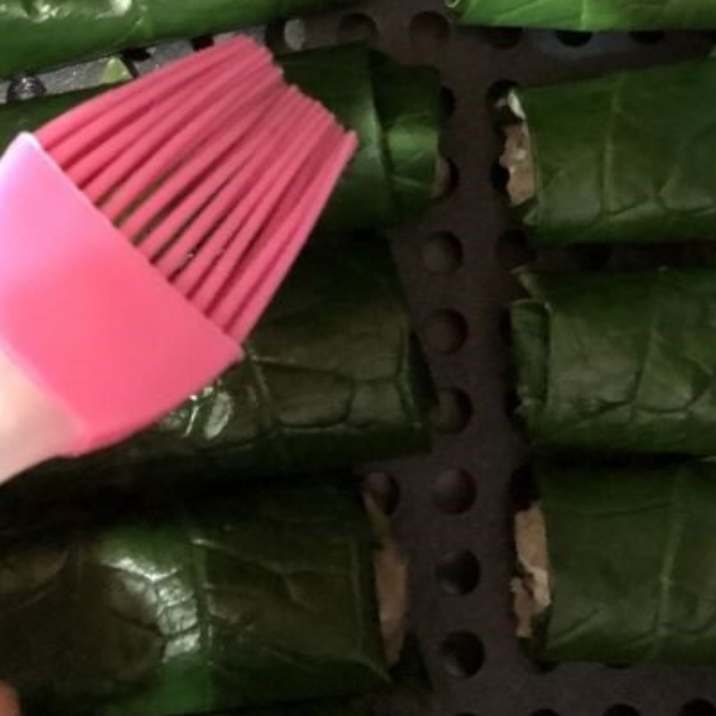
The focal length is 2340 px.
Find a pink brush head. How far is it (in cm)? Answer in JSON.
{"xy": [144, 235], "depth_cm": 29.6}
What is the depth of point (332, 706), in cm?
34.3
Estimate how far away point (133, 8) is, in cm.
35.5
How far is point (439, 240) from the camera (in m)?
0.37
